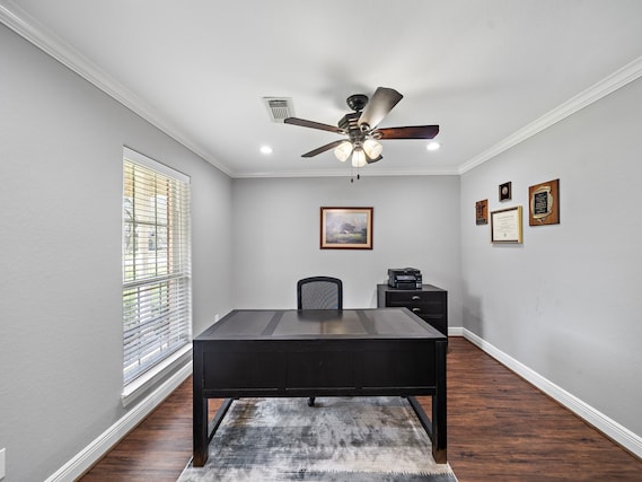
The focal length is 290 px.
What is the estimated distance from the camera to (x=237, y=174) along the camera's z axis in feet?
14.3

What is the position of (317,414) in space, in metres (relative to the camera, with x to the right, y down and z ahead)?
(-0.02, 1.39, 2.30)

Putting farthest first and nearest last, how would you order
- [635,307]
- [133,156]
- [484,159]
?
[484,159] > [133,156] > [635,307]

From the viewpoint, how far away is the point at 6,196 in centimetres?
138

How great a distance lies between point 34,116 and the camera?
1.52 m

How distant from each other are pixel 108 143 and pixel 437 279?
4065 millimetres

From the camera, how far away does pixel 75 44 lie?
163cm

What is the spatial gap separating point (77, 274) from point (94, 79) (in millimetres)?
1232

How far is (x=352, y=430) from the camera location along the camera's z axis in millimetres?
2088

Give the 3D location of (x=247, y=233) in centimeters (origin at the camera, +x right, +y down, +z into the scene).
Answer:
(-111, -12, 441)

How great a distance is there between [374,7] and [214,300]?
11.4 feet

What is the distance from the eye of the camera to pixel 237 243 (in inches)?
174

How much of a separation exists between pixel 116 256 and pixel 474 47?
2640mm

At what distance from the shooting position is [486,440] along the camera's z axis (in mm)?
1958

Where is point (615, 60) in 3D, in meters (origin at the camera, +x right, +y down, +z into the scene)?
(1.80, -1.10, 1.69)

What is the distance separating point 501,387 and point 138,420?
314cm

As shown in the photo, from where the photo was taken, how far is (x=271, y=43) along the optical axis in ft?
5.17

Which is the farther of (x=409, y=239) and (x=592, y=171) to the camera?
(x=409, y=239)

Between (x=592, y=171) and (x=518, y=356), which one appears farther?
(x=518, y=356)

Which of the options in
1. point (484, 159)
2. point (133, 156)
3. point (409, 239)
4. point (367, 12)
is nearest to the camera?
point (367, 12)

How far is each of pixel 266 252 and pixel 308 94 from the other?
8.93ft

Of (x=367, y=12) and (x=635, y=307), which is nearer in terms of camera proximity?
(x=367, y=12)

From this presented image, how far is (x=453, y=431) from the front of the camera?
2.07 meters
